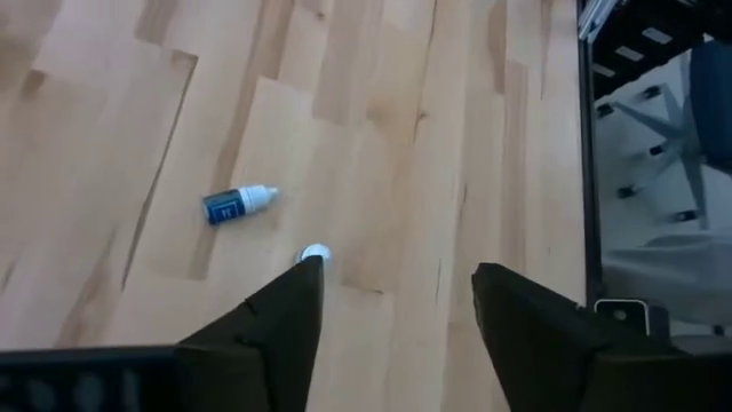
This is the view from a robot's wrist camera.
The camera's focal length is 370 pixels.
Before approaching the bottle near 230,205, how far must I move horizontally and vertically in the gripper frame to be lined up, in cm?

9.9cm to the left and 2.2cm down

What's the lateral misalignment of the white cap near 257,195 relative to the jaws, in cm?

8.4cm to the left

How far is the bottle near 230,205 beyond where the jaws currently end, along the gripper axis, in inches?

Around 4.9in

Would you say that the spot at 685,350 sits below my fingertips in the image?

Yes

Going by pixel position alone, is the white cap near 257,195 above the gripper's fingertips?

Yes

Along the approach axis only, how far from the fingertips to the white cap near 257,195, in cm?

Around 13.6cm

